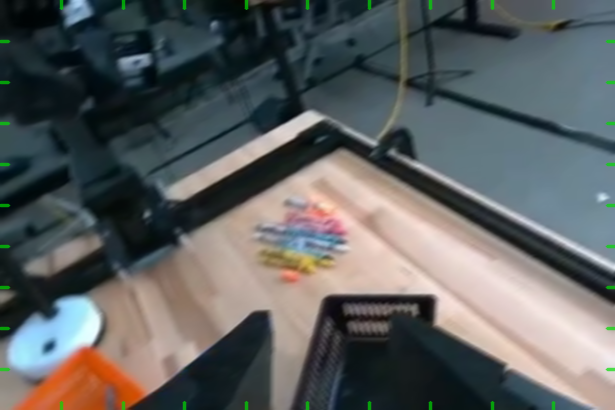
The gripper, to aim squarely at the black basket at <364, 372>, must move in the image down.
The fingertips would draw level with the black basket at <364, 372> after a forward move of 290 mm.
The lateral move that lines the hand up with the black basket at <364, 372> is 59 mm right.
